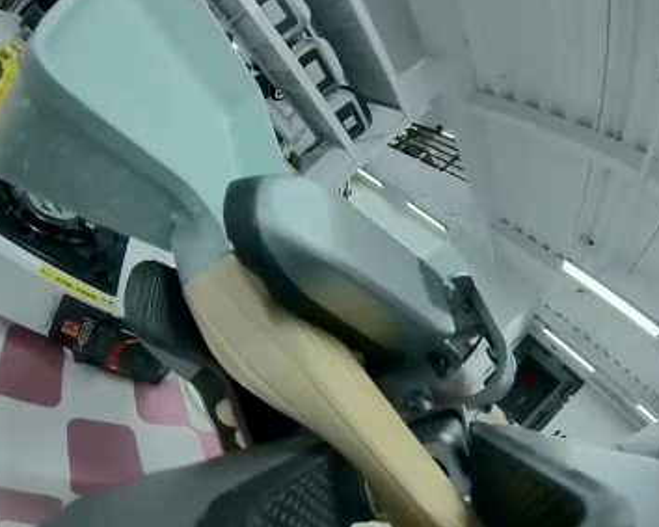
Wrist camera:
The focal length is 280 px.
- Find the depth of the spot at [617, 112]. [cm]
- Roughly 110.2 cm.
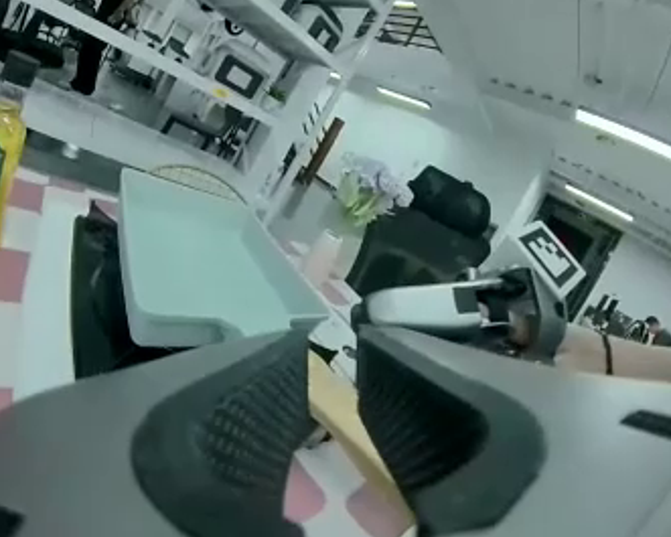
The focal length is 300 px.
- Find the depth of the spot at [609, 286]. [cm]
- Roughly 480.9 cm.
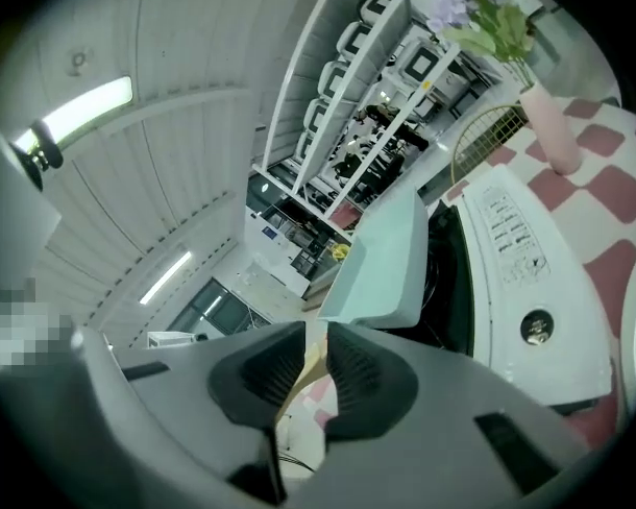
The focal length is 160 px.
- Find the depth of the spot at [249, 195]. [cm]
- Roughly 524.5 cm.
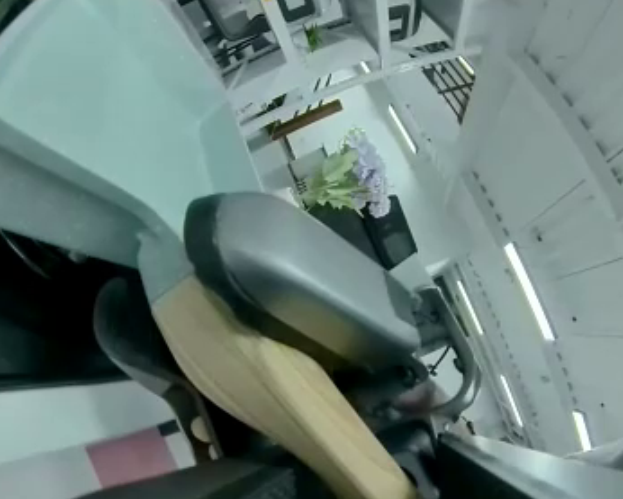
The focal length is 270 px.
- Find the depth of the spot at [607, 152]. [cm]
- Roughly 124.7 cm.
